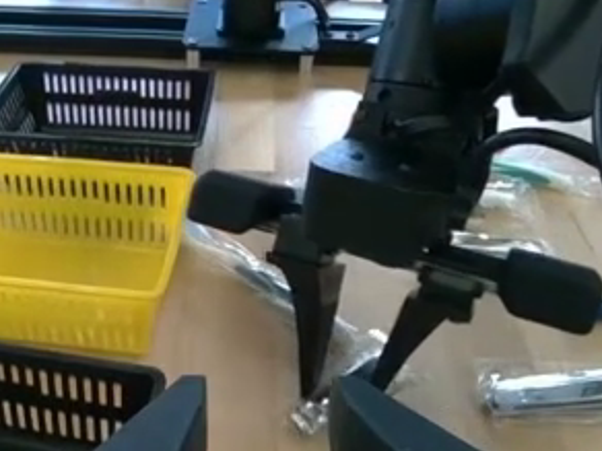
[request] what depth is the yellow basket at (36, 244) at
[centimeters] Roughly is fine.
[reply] 41
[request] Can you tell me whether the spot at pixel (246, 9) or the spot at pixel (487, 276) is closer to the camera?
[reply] spot at pixel (487, 276)
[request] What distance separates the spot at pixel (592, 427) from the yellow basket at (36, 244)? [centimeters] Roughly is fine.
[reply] 33
